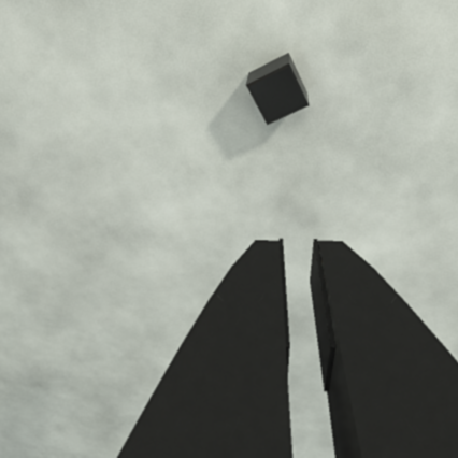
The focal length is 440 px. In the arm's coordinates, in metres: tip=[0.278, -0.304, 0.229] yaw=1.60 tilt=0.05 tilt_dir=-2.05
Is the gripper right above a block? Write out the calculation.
Block: pixel (277, 89)
Going straight down, the gripper lands at: (289, 94)
Gap right in the image: about -0.006 m
Gap up in the image: about 0.003 m
Image right, in the arm's axes = (cos(yaw), sin(yaw)) = (cos(1.60), sin(1.60)) = (-0.029, 1.000)
Image up, in the arm's axes = (-sin(yaw), cos(yaw)) = (-1.000, -0.029)
Move = gap right * image right + gap up * image up = -0.006 * (-0.029, 1.000) + 0.003 * (-1.000, -0.029) = (-0.003, -0.006) m
New position = tip + move = (0.278, -0.304) + (-0.003, -0.006) = (0.275, -0.310) m
Distance to move = sqrt((-0.003)^2 + (-0.006)^2) = 0.007 m
Lined up (within 0.02 m)? 0.007 < 0.02, so yes
